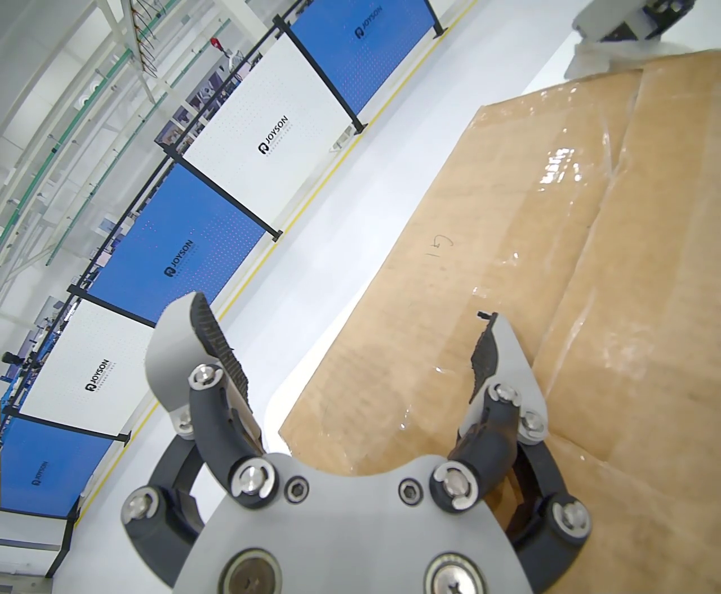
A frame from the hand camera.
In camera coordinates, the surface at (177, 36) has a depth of 5.33 metres.
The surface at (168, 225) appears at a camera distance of 2.32 metres.
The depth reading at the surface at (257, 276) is 2.63 metres.
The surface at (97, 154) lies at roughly 5.52 metres from the camera.
